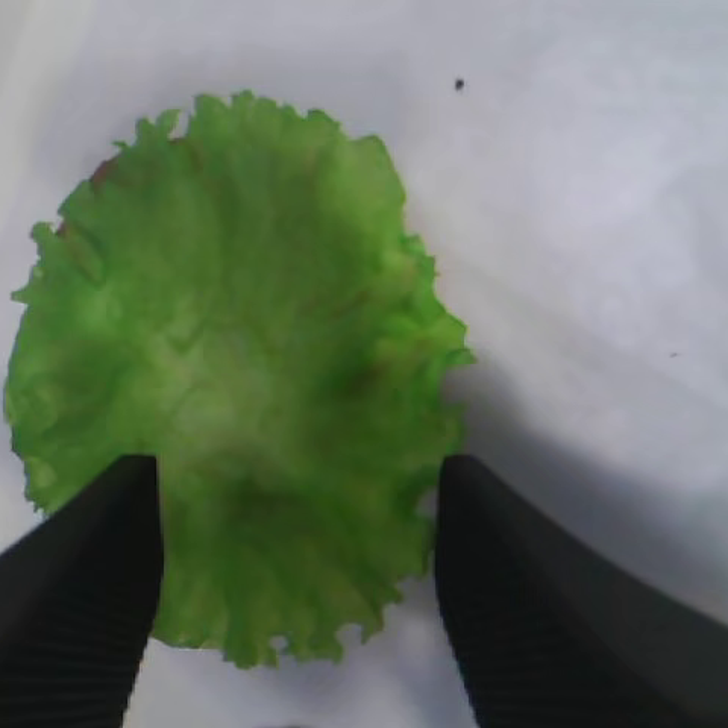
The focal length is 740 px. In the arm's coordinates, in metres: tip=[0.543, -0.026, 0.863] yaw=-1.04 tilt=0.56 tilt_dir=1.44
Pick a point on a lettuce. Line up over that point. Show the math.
Lettuce: pixel (234, 319)
Spot straight below the gripper: (354, 466)
Error right in the image ≈ -0.029 m
Error up in the image ≈ 0.028 m
Image right, in the arm's axes = (cos(yaw), sin(yaw)) = (cos(-1.04), sin(-1.04)) = (0.506, -0.862)
Image up, in the arm's axes = (-sin(yaw), cos(yaw)) = (0.862, 0.506)
Move = error right × image right + error up × image up = -0.029 × (0.506, -0.862) + 0.028 × (0.862, 0.506) = (0.009, 0.039) m
New position = tip + move = (0.543, -0.026) + (0.009, 0.039) = (0.552, 0.013) m
Distance to move = √(0.009² + 0.039²) = 0.040 m
Lined up before the move (within 0.02 m)? 0.040 ≥ 0.02, so no
